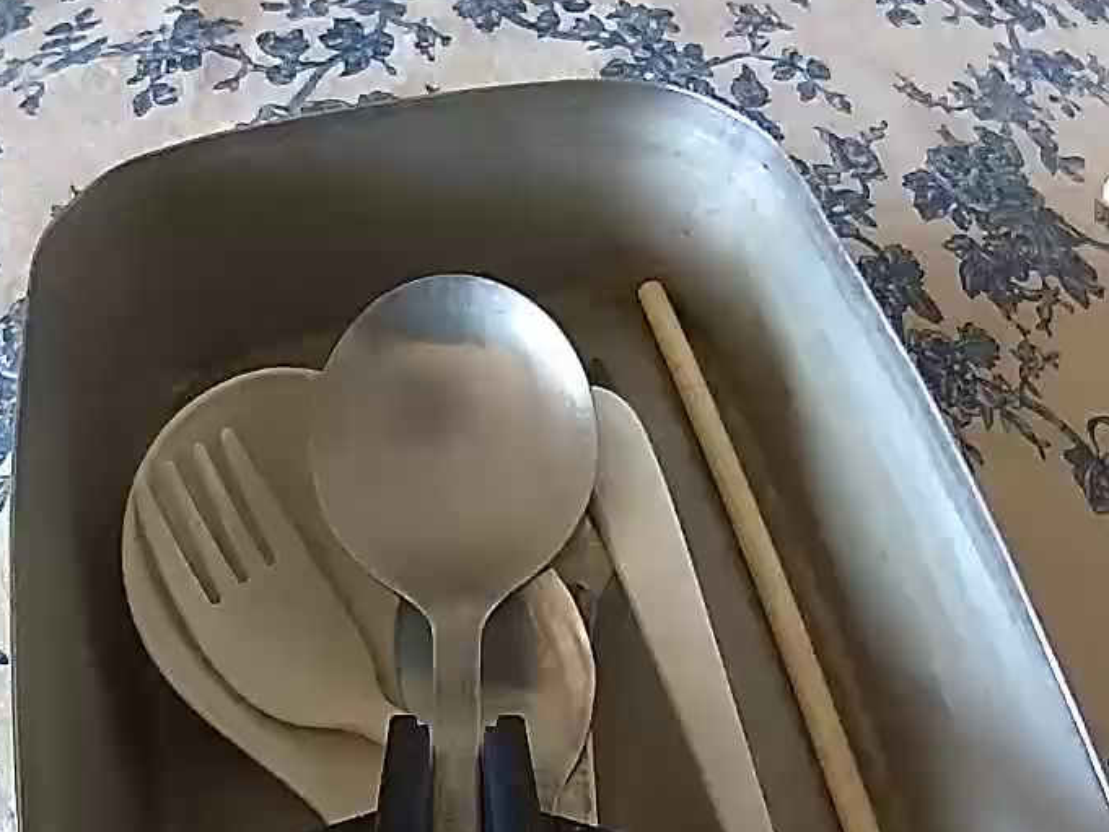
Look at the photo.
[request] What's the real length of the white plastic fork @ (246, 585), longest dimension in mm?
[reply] 49 millimeters
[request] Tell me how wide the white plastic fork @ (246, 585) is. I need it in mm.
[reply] 22 millimeters
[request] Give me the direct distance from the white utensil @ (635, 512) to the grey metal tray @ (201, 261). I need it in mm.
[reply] 86 millimeters
